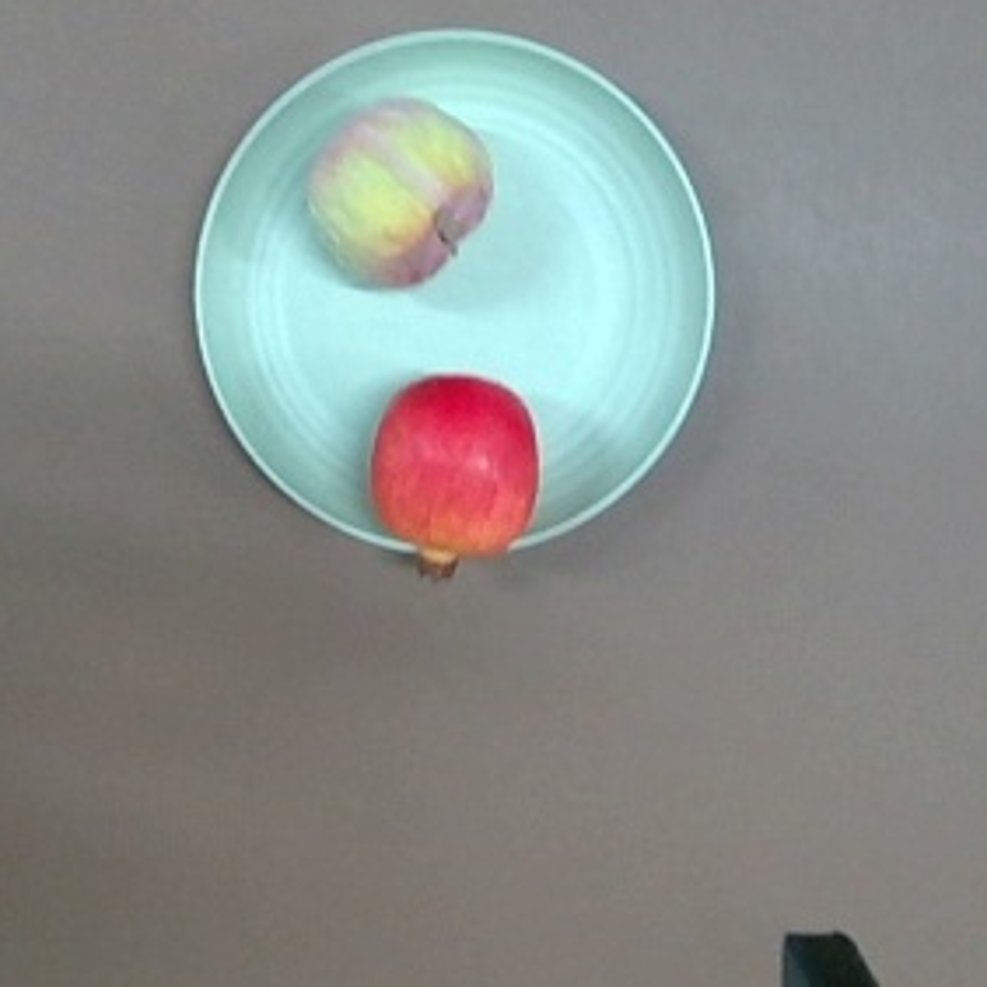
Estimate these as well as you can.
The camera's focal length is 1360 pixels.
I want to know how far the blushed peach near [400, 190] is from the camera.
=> 53.8 cm
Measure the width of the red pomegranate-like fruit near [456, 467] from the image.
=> 6.8 cm
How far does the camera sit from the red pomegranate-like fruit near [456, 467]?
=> 54.9 cm
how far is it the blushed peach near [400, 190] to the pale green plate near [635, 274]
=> 12.1 cm
